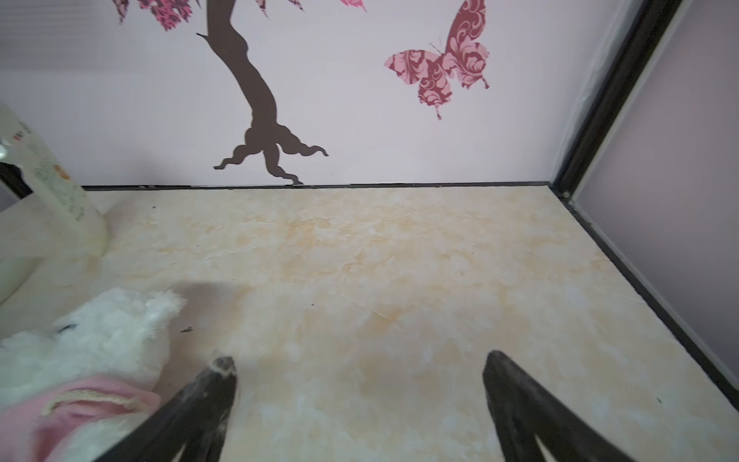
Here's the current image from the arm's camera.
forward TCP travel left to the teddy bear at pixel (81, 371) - 2.9 in
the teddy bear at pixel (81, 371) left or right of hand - left
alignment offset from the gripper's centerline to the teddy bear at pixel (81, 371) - left: 8.6 in, then down: 4.2 in
